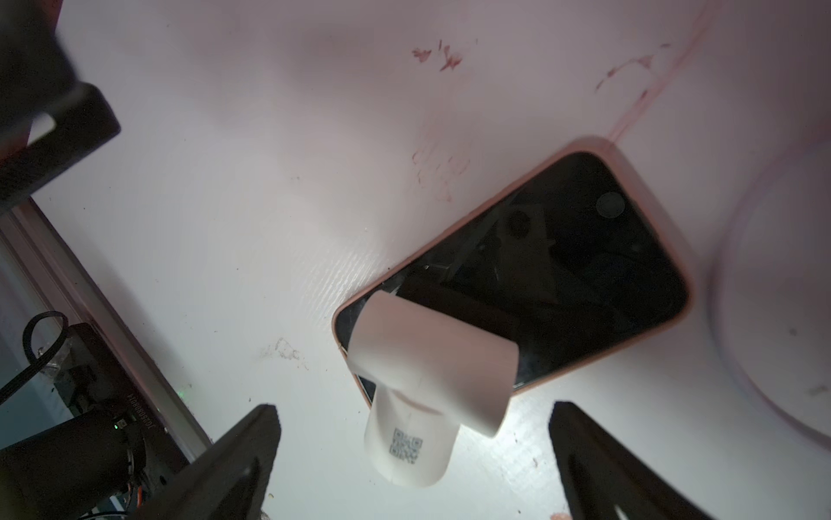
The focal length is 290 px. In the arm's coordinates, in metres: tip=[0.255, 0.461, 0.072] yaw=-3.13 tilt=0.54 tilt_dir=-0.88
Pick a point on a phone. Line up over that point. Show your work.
Phone: at (561, 252)
Going straight down, the gripper lands at: (426, 397)
Error right in the picture ≈ 0.048 m
Error up in the picture ≈ 0.051 m
Picture right, in the arm's axes = (cos(yaw), sin(yaw)) = (cos(-3.13), sin(-3.13)) = (-1.000, -0.012)
Picture up, in the arm's axes = (-sin(yaw), cos(yaw)) = (0.012, -1.000)
Move = error right × picture right + error up × picture up = 0.048 × (-1.000, -0.012) + 0.051 × (0.012, -1.000) = (-0.047, -0.052) m
Goal = tip + move = (0.255, 0.461) + (-0.047, -0.052) = (0.208, 0.409) m
Distance to move = √((-0.047)² + (-0.052)²) = 0.070 m
Lined up to begin with (within 0.02 m)? 0.070 ≥ 0.02, so no
